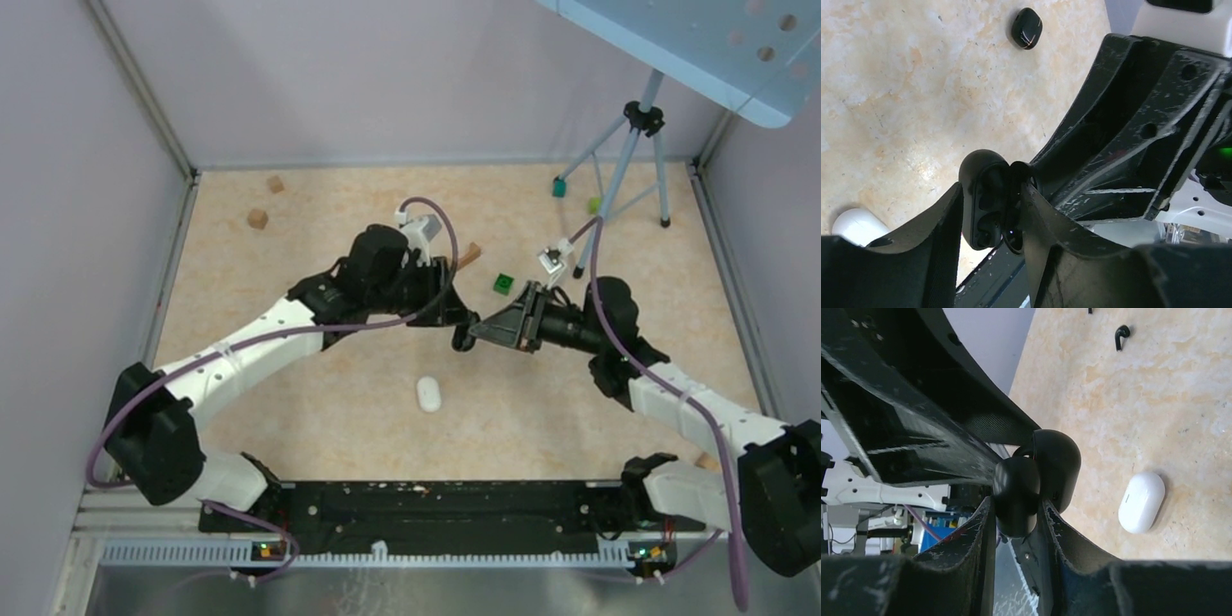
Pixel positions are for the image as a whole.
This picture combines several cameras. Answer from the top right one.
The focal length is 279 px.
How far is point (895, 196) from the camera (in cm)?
30.6
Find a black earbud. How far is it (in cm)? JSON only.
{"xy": [1026, 28], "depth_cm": 38.6}
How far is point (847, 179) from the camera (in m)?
0.27
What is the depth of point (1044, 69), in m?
0.45
